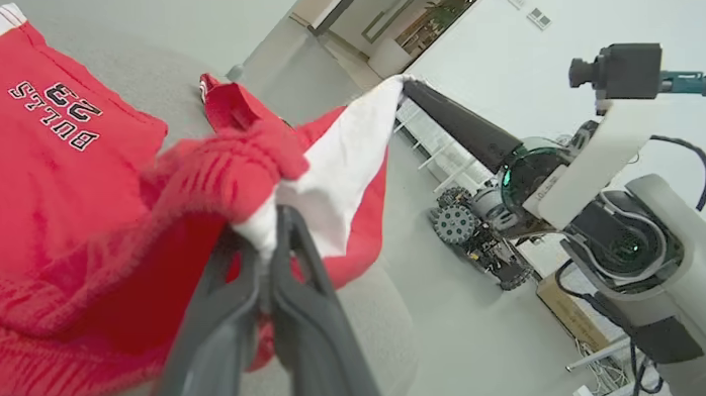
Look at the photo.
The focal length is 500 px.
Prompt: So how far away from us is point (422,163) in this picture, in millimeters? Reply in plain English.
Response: Point (422,163) has a depth from the camera of 3996 mm.

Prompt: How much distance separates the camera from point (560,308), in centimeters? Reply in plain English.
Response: Point (560,308) lies at roughly 374.7 cm from the camera.

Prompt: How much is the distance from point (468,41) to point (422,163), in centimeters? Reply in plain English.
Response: Between point (468,41) and point (422,163), the distance is 96.3 cm.

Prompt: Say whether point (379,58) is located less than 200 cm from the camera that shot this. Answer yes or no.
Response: no

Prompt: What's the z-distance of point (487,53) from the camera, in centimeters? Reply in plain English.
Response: The range from the camera to point (487,53) is 390.0 cm.

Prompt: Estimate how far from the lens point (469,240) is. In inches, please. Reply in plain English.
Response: Point (469,240) is at a depth of 110.6 in.

